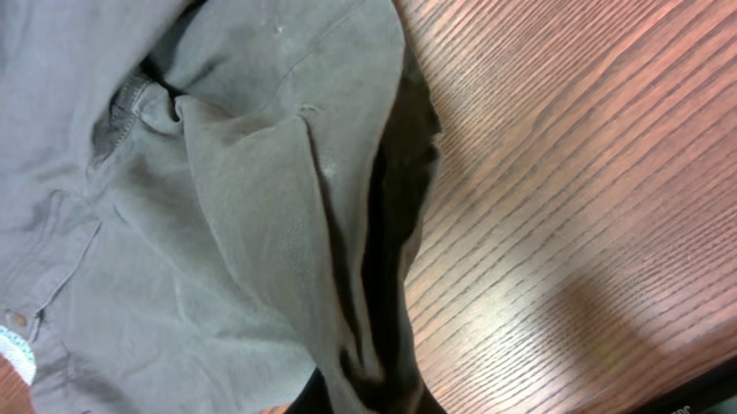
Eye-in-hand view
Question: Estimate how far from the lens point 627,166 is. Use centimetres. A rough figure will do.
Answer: 23 centimetres

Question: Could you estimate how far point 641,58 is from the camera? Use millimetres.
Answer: 219 millimetres

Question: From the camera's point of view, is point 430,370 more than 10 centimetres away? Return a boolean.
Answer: True

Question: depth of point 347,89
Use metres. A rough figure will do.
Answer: 0.25 metres

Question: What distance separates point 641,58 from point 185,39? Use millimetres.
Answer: 304 millimetres

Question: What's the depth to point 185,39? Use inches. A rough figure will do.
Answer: 11 inches

